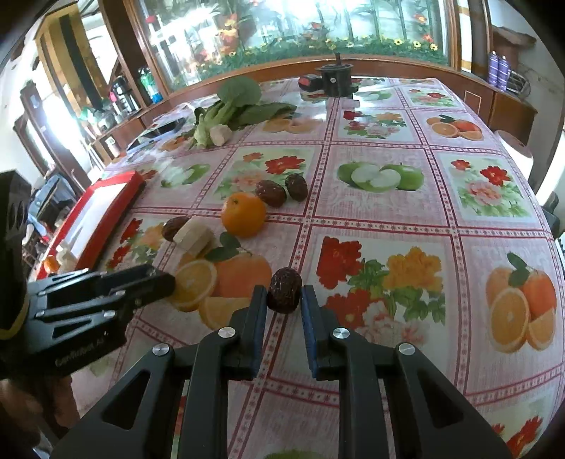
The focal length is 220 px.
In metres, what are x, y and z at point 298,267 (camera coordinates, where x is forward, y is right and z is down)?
(0.150, 0.012, 0.022)

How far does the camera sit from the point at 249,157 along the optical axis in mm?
249

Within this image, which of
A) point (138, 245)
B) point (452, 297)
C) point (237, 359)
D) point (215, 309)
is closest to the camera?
point (237, 359)

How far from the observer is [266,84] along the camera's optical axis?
0.47 m

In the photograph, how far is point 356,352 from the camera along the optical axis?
0.214ft

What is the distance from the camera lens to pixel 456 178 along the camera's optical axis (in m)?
0.15

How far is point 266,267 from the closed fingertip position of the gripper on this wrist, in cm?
3.1

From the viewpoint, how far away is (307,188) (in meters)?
0.18

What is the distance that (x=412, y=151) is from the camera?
0.637 feet

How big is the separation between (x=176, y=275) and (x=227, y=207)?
7.4 centimetres

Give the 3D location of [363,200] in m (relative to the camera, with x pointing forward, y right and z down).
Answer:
(0.171, 0.069, -0.029)

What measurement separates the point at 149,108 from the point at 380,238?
1.65 meters

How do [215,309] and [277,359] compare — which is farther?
[215,309]

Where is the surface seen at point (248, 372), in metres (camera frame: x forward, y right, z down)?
(0.063, -0.011, 0.047)

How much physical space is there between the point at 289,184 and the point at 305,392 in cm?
15.5

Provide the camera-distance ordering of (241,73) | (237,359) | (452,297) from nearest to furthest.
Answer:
1. (237,359)
2. (452,297)
3. (241,73)

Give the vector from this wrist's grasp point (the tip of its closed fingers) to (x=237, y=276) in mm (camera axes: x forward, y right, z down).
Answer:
(26, -33, -6)

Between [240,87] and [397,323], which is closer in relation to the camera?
[397,323]

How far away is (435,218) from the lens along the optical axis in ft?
0.46

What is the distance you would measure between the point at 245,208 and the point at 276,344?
0.10 meters

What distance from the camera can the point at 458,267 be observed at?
4.41 inches

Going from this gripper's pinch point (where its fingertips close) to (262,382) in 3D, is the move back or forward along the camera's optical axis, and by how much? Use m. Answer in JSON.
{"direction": "back", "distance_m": 0.023}

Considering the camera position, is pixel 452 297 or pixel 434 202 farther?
pixel 434 202

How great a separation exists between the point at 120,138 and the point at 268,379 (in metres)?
1.89

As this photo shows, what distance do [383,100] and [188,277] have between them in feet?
1.26

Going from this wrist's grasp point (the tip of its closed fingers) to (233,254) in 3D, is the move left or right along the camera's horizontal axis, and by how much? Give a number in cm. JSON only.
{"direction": "left", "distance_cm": 3.9}

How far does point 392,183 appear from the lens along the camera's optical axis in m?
0.17
